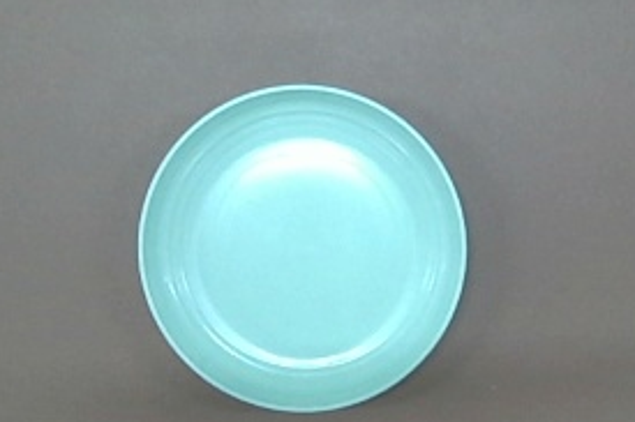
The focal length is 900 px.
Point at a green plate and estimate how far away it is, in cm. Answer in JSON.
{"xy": [303, 245], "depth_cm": 55.6}
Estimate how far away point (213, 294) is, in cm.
55.6
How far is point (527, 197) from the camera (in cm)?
55.9
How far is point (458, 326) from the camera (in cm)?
56.8
